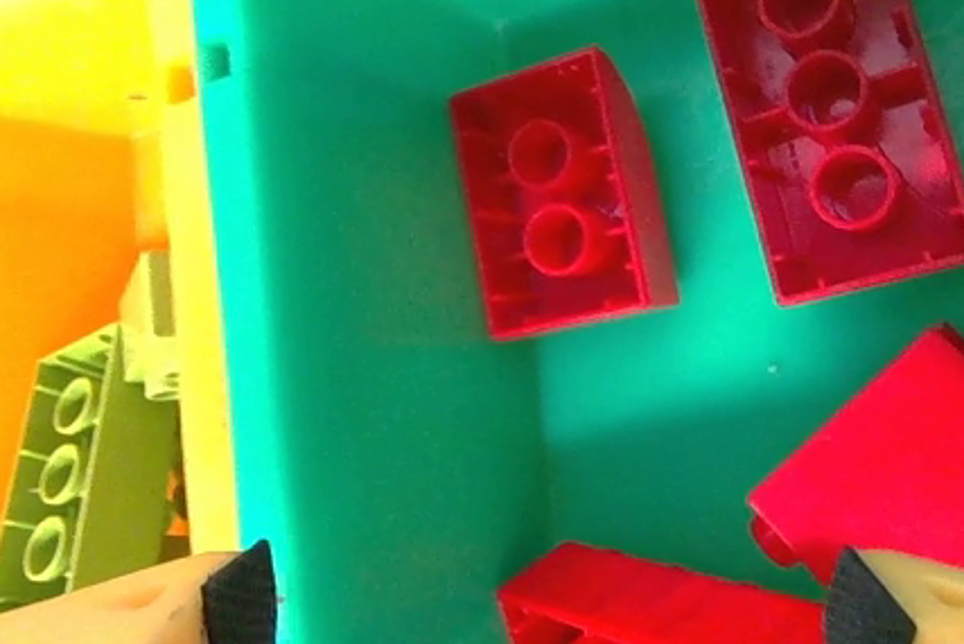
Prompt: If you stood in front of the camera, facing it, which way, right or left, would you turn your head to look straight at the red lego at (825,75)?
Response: left

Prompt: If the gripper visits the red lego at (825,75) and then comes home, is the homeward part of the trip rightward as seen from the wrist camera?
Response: no

